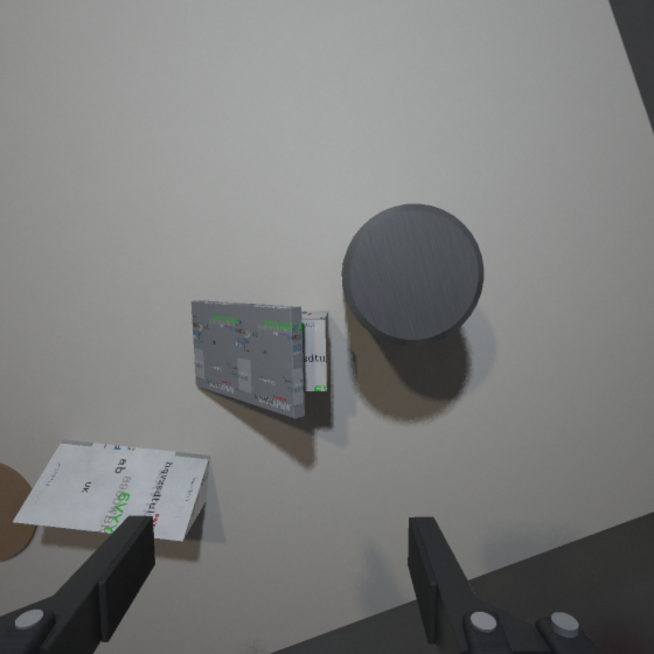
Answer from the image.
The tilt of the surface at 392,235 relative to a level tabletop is 0°.
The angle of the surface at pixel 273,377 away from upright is 45°.
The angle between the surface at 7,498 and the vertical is 90°.
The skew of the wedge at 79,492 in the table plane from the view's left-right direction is 6°.
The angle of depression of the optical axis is 83°.
